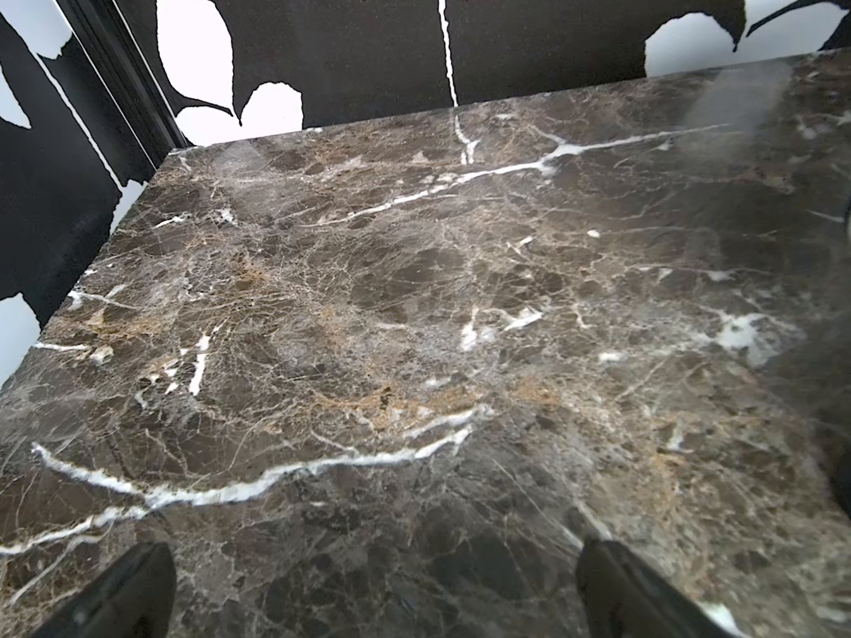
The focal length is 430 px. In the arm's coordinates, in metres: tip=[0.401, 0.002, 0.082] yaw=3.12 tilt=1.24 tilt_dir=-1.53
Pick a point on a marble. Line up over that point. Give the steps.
Marble: pixel (412, 349)
Spot straight below the gripper: (412, 626)
Error right in the image ≈ 0.007 m
Error up in the image ≈ 0.109 m
Image right, in the arm's axes = (cos(yaw), sin(yaw)) = (cos(3.12), sin(3.12)) = (-1.000, 0.022)
Image up, in the arm's axes = (-sin(yaw), cos(yaw)) = (-0.022, -1.000)
Move = error right * image right + error up * image up = 0.007 * (-1.000, 0.022) + 0.109 * (-0.022, -1.000) = (-0.009, -0.109) m
New position = tip + move = (0.401, 0.002) + (-0.009, -0.109) = (0.392, -0.107) m
Distance to move = sqrt((-0.009)^2 + (-0.109)^2) = 0.109 m
Lined up already (within 0.02 m)? 0.109 >= 0.02, so no
